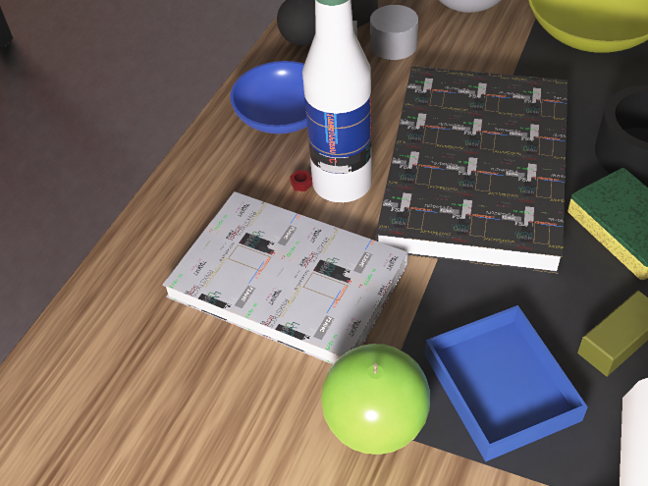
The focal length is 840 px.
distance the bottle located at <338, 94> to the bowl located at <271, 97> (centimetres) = 21.8
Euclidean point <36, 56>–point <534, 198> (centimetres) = 173.3
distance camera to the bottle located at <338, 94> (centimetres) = 72.5
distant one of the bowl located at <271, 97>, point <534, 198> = bowl located at <271, 97>
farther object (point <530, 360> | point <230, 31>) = point <230, 31>
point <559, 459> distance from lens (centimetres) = 64.3
